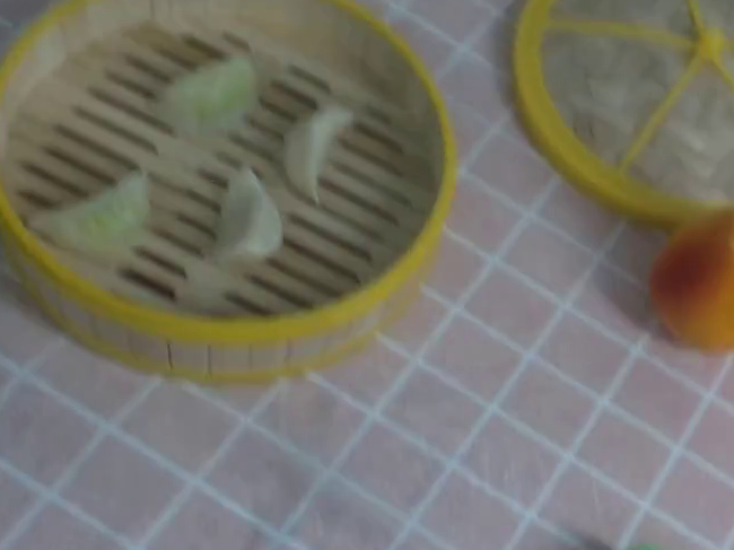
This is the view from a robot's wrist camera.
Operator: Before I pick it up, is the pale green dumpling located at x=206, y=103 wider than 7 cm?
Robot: No.
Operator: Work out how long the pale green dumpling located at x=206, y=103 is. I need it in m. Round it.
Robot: 0.05 m.
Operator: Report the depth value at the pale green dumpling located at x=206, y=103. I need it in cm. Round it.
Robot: 52 cm.
